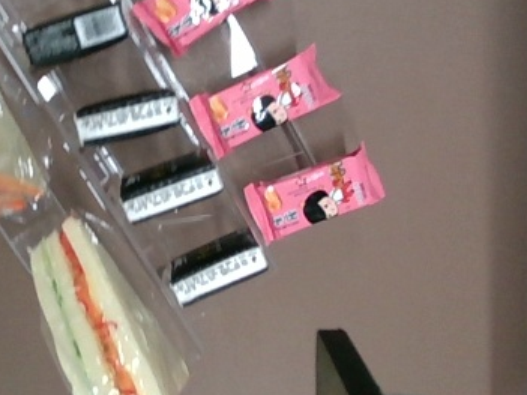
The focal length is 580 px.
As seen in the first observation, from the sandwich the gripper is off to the right.
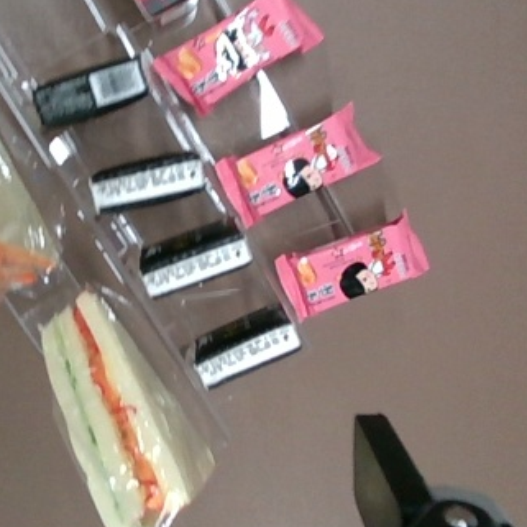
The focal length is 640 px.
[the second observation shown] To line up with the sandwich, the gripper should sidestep left.
